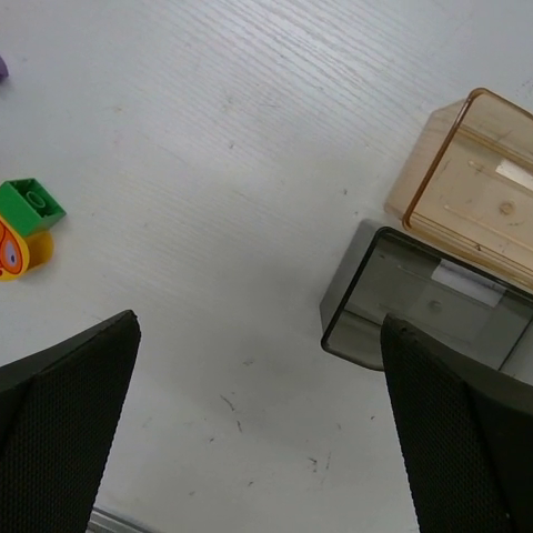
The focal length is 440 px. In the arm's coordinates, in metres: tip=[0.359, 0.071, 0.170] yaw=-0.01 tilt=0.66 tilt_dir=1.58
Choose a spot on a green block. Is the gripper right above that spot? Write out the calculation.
Green block: at (28, 208)
Going straight down, the gripper lands at: (271, 244)
Error right in the picture ≈ -0.152 m
Error up in the picture ≈ 0.027 m
Picture right, in the arm's axes = (cos(yaw), sin(yaw)) = (cos(-0.01), sin(-0.01)) = (1.000, -0.010)
Picture up, in the arm's axes = (-sin(yaw), cos(yaw)) = (0.010, 1.000)
Move = error right × picture right + error up × picture up = -0.152 × (1.000, -0.010) + 0.027 × (0.010, 1.000) = (-0.152, 0.029) m
Target = tip + move = (0.359, 0.071) + (-0.152, 0.029) = (0.207, 0.100) m
Length of the move = √((-0.152)² + 0.029²) = 0.155 m
Lined up (within 0.02 m)? 0.155 ≥ 0.02, so no
